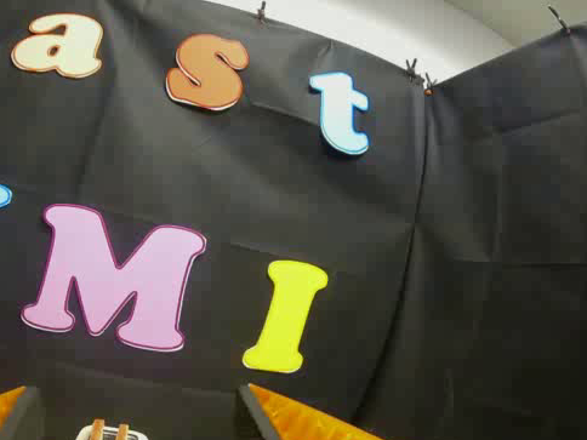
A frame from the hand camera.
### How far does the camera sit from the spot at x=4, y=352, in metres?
0.61 metres

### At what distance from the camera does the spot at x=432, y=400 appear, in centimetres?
82 centimetres

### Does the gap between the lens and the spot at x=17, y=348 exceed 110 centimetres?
no

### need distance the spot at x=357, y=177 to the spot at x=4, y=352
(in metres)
0.95 metres

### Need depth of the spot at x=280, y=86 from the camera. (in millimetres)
991 millimetres

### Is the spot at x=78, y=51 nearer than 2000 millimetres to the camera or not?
yes

